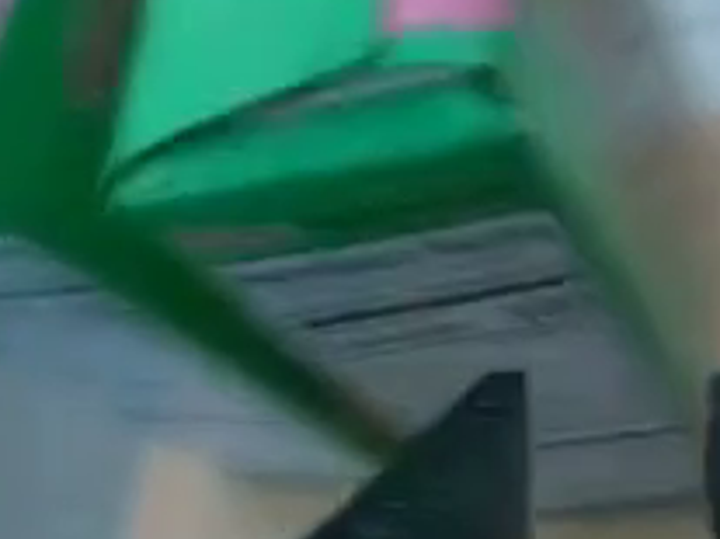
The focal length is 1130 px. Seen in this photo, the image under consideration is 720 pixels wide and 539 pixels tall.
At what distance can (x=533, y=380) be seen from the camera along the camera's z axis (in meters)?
0.149

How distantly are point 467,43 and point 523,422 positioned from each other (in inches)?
1.29

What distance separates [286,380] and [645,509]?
6.7 cm

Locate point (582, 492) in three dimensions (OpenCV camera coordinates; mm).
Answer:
(38, 38, 192)

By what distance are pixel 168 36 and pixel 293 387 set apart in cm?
7.6

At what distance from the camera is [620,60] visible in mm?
143

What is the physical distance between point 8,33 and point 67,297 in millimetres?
35

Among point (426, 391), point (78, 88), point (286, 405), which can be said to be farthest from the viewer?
point (286, 405)

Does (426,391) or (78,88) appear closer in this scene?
(78,88)

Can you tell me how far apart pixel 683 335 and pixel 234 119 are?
0.086 m

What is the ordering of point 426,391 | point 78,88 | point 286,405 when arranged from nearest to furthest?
point 78,88 → point 426,391 → point 286,405

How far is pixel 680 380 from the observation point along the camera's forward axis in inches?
6.21

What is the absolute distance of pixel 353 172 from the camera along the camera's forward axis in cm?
10.7

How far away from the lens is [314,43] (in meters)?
0.104

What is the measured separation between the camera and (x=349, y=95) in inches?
4.01

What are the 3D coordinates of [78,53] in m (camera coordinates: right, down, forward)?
(-0.033, -0.026, 0.138)

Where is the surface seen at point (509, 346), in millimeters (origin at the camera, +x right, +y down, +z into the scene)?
(19, 9, 140)

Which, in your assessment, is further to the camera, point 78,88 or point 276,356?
point 276,356

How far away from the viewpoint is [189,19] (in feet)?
0.376

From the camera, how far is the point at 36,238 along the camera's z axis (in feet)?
0.444

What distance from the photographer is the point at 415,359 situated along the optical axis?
0.149 metres

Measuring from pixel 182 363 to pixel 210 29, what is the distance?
2.64 inches
